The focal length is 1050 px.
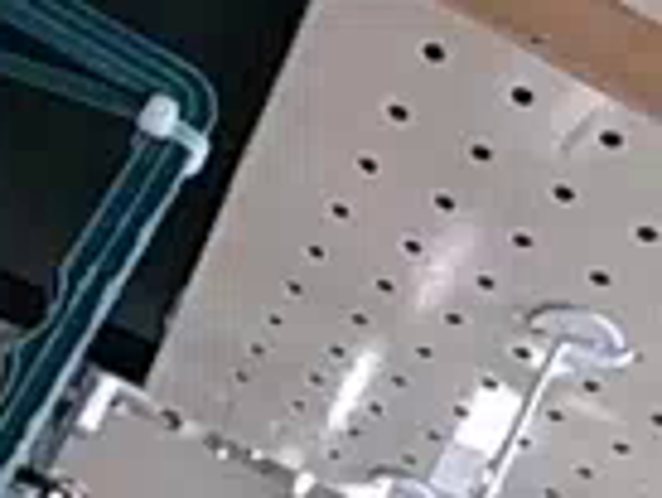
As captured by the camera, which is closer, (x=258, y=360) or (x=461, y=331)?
(x=461, y=331)

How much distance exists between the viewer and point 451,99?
1.047ft

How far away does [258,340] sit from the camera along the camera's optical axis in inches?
18.21

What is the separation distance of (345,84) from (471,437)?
20.0cm

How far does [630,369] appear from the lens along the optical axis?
39.3 cm

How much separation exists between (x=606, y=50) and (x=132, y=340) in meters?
0.375

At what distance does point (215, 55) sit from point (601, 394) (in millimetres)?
195

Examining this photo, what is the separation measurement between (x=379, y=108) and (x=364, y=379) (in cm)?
16.3

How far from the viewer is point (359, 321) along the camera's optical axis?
42.8 centimetres

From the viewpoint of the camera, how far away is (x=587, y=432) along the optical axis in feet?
1.427

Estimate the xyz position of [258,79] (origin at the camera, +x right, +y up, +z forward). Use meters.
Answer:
(-0.026, 0.059, 0.361)

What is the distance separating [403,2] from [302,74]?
48mm

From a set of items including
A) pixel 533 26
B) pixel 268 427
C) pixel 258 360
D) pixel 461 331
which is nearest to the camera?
pixel 533 26

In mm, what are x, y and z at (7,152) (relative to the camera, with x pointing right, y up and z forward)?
(-143, 43, 450)

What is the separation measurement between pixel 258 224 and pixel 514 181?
106 mm

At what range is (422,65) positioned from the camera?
31.3 centimetres

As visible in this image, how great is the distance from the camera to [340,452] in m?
0.520

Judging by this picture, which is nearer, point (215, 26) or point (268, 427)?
point (215, 26)

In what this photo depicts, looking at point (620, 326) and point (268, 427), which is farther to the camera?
point (268, 427)

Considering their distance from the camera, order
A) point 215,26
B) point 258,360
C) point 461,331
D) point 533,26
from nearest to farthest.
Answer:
point 533,26 < point 215,26 < point 461,331 < point 258,360

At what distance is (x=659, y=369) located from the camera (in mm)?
388

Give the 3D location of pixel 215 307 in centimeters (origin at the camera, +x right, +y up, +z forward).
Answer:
(-5.1, -2.4, 45.3)

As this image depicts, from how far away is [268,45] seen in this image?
0.346 m
